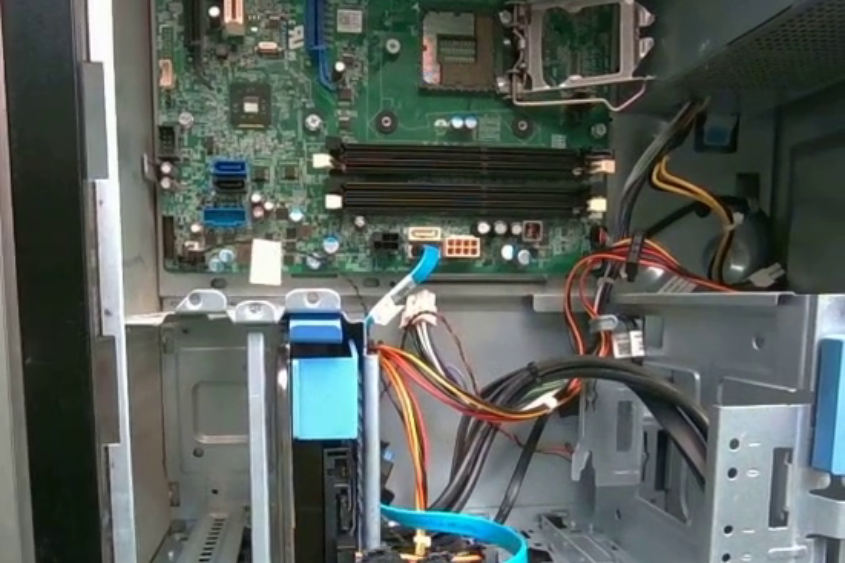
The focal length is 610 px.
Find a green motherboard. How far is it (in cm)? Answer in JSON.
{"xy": [275, 74], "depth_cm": 31.5}
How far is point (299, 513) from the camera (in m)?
0.201
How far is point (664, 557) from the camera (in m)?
0.291
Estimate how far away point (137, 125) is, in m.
0.286
